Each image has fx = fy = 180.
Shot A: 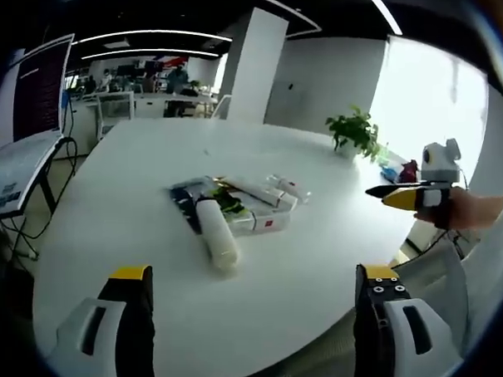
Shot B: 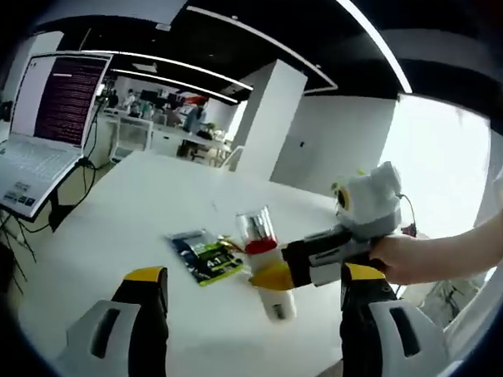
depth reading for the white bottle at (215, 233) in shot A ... 25.0 cm
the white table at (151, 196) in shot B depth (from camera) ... 51.6 cm
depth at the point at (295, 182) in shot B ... 361.4 cm
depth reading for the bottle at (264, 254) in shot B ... 18.2 cm
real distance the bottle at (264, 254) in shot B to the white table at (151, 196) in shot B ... 48.1 cm
